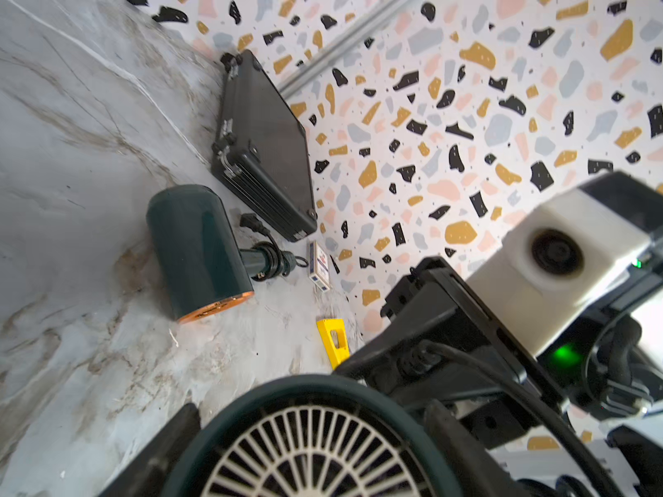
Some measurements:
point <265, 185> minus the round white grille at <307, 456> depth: 34.8 centimeters
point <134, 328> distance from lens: 22.2 centimeters
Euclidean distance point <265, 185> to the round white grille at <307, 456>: 38.5 centimeters
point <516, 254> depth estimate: 13.0 centimeters
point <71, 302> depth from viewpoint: 18.9 centimeters
